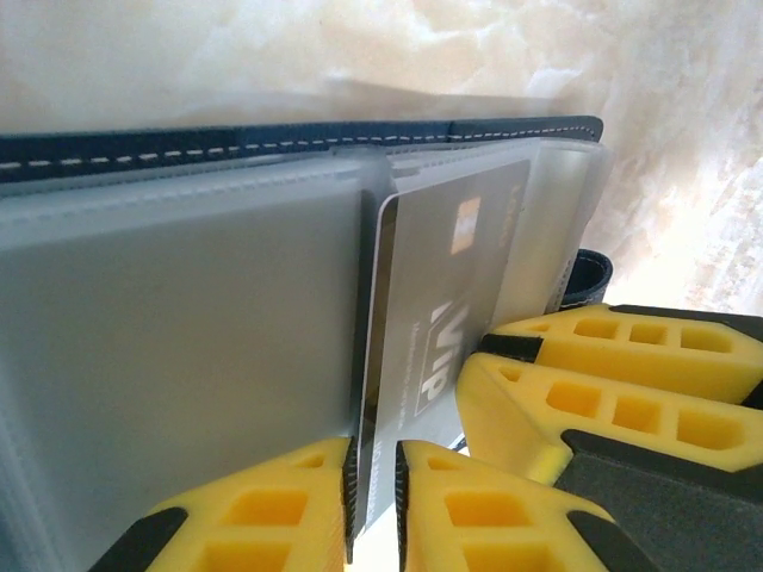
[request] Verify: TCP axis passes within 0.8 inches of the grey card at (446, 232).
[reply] No
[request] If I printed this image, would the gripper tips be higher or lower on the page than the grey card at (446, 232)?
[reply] Lower
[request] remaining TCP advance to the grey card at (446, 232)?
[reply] 0.6 inches
